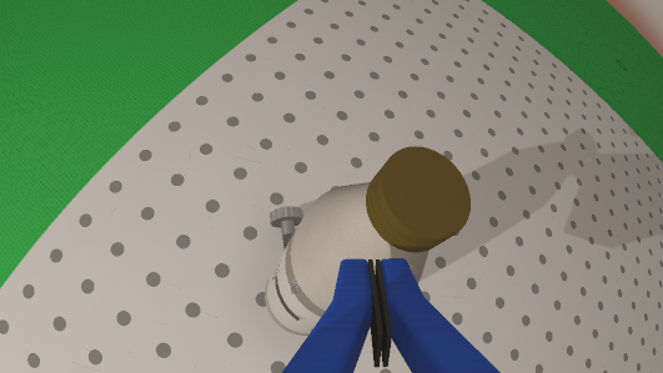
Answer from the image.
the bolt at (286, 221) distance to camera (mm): 265
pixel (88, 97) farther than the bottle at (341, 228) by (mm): 892
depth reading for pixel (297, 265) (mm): 151
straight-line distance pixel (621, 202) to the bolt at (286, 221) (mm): 458
